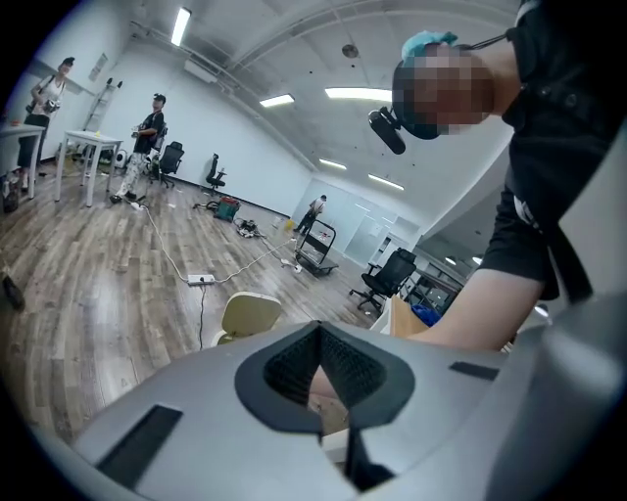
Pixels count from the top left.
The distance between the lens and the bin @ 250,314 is 47 cm.
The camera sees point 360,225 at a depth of 590 cm.
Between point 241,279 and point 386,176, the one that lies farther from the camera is point 386,176.
